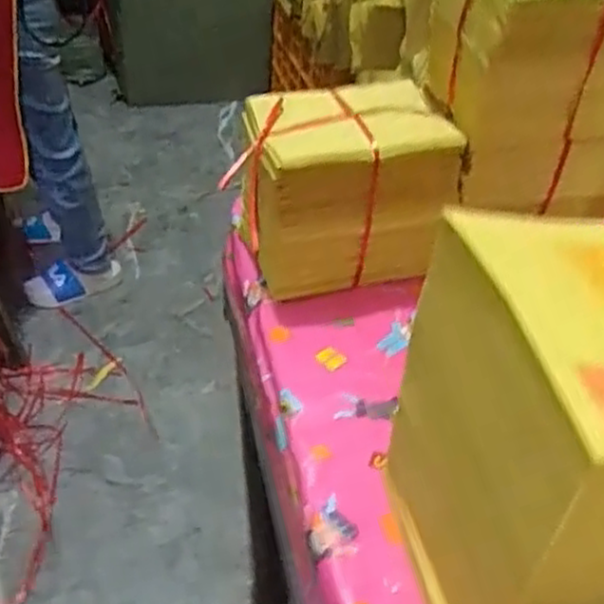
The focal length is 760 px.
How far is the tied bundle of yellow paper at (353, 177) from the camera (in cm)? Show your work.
Endpoints: (242, 186), (458, 186)
Actual size ~ 19.5 cm
Apparent size = 458 - 242 = 216 px
Depth = focal length * actual size / apparent size = 760 * 19.5 / 216 = 68.6 cm
